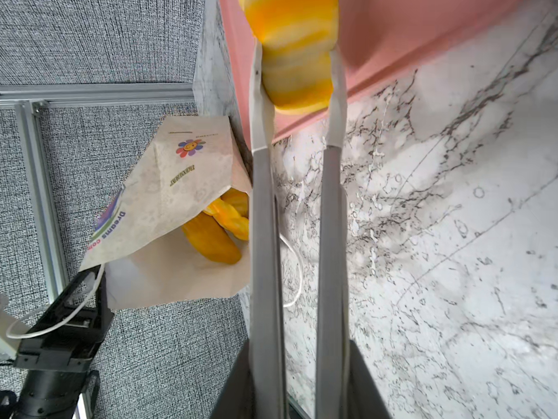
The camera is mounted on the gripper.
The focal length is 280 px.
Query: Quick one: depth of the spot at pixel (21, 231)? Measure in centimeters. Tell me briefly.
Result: About 70.4 centimetres.
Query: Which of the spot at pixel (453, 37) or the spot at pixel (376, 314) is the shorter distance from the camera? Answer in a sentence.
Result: The spot at pixel (453, 37) is nearer.
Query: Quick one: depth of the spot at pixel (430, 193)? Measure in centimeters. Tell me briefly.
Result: 16.2 centimetres, roughly.
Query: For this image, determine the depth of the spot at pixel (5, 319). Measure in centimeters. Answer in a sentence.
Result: Its depth is about 32.5 centimetres.
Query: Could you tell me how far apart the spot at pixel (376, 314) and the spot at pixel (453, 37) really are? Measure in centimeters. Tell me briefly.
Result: Looks like 19.7 centimetres.
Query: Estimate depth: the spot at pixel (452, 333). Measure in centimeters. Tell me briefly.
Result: 16.9 centimetres from the camera.
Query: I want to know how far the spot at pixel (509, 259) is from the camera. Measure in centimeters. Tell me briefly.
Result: Estimated at 12.9 centimetres.
